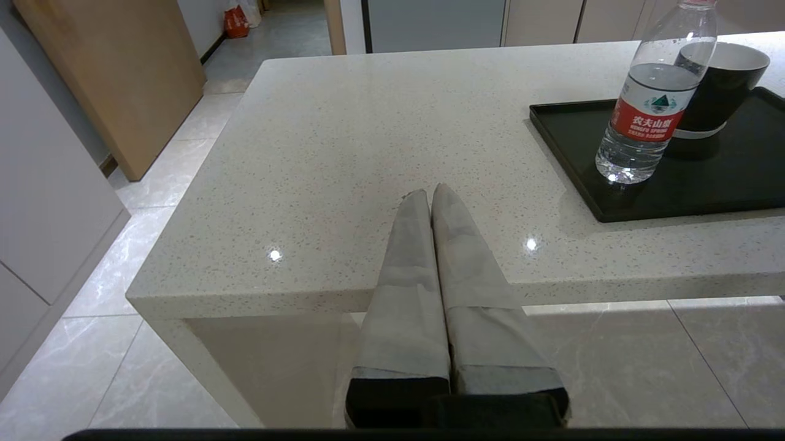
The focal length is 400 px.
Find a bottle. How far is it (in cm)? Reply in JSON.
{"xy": [650, 104], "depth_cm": 39.1}
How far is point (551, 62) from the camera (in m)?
0.718
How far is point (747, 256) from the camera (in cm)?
37.9
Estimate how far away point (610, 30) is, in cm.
182.7
